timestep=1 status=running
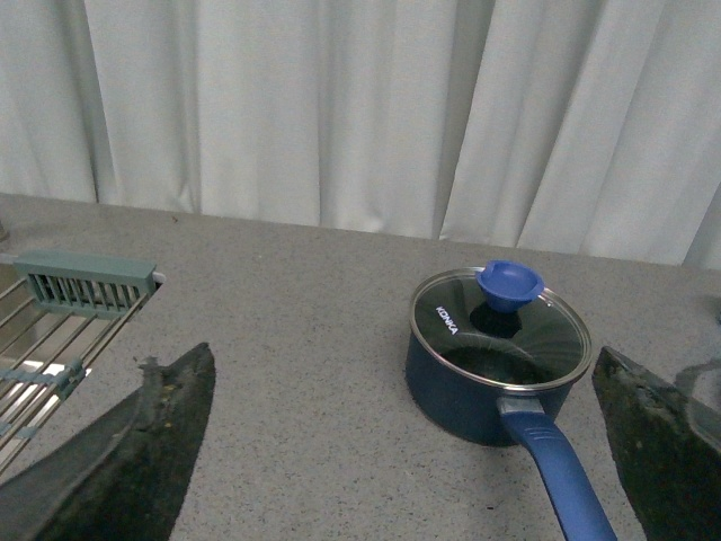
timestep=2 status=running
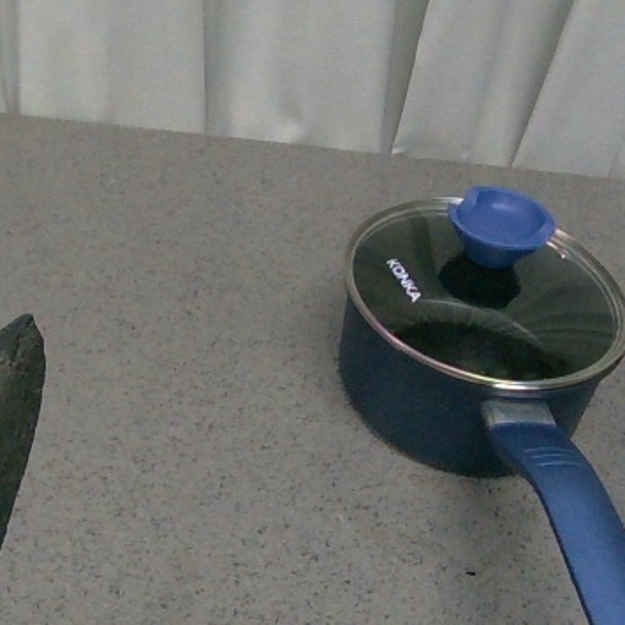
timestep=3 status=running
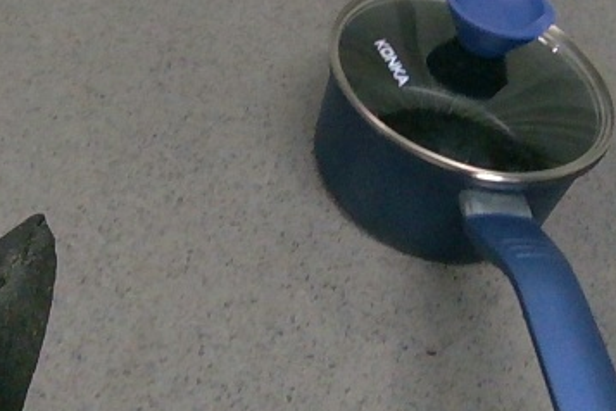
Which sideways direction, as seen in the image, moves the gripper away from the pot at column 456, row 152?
left
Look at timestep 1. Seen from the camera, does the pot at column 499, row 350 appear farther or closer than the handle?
farther
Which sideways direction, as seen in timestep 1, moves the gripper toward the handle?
right
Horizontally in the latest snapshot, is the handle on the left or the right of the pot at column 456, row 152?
right
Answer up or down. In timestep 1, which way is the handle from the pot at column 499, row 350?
down
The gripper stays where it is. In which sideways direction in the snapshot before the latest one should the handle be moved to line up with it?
left
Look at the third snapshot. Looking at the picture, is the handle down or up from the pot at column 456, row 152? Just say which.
down
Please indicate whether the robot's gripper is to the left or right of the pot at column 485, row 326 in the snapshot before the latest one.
left
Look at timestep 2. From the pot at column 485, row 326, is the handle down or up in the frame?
down
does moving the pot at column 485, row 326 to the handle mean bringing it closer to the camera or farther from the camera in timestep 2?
closer
